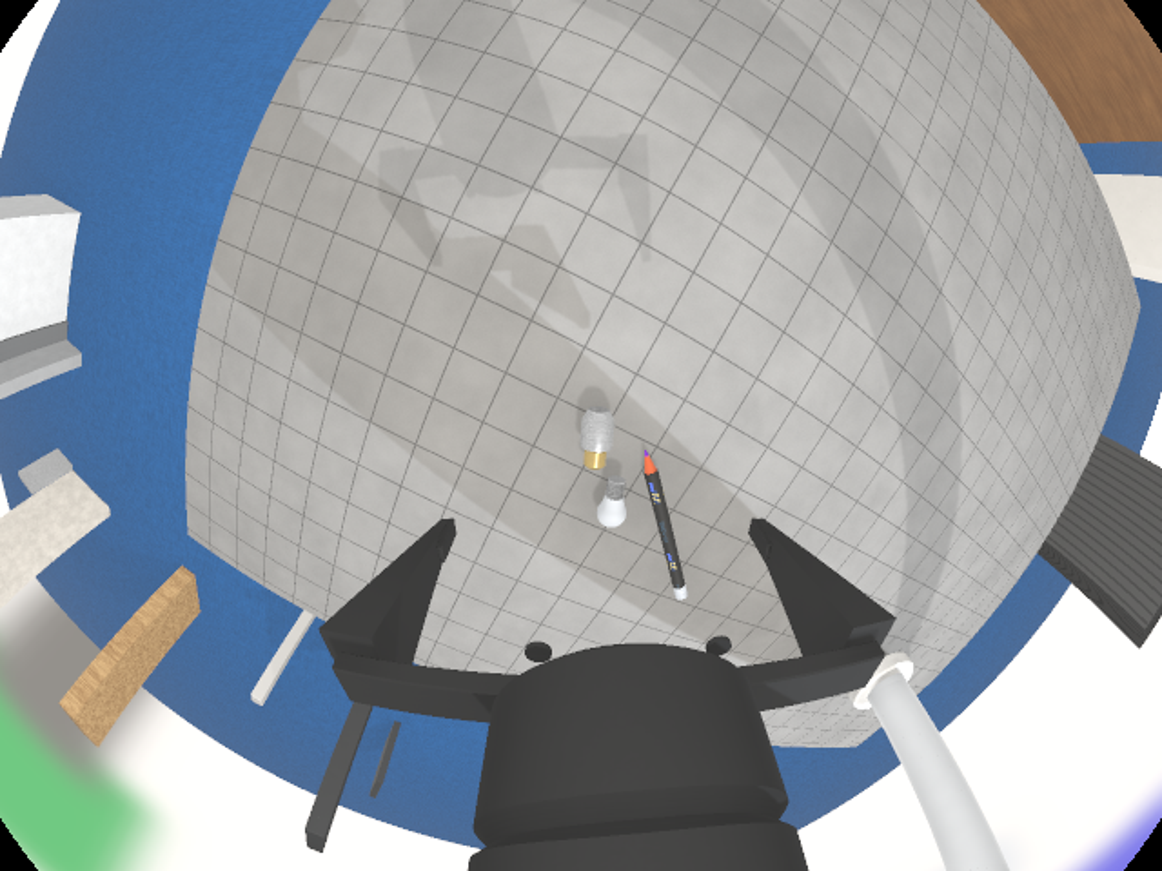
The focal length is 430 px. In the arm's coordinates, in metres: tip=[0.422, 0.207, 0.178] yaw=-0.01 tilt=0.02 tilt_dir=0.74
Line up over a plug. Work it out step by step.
Plug: at (596, 436)
Spot straight below the gripper: (592, 426)
Offset right in the picture ≈ 0.002 m
Offset up in the picture ≈ -0.006 m
Picture right, in the arm's axes = (cos(yaw), sin(yaw)) = (cos(-0.01), sin(-0.01)) = (1.000, -0.010)
Picture up, in the arm's axes = (-sin(yaw), cos(yaw)) = (0.010, 1.000)
Move = offset right · picture right + offset up · picture up = 0.002 · (1.000, -0.010) + (-0.006) · (0.010, 1.000) = (0.002, -0.006) m
Target = tip + move = (0.422, 0.207) + (0.002, -0.006) = (0.424, 0.201) m
Length of the move = √(0.002² + (-0.006)²) = 0.006 m
Lined up to begin with (within 0.02 m)? 0.006 < 0.02, so yes
